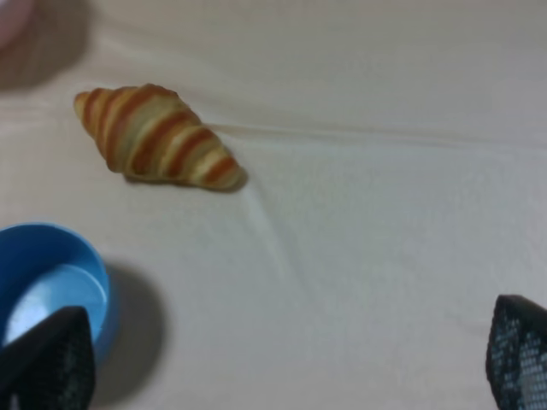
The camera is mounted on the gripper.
> Could you estimate how far the point at <78, 76> is from the camera? Roughly is fine.
477 millimetres
> distance camera the point at <297, 79>
Roughly is fine.
488 millimetres
> How far away from the viewer does the point at <107, 254> sit? Roughly is fine.
413 millimetres
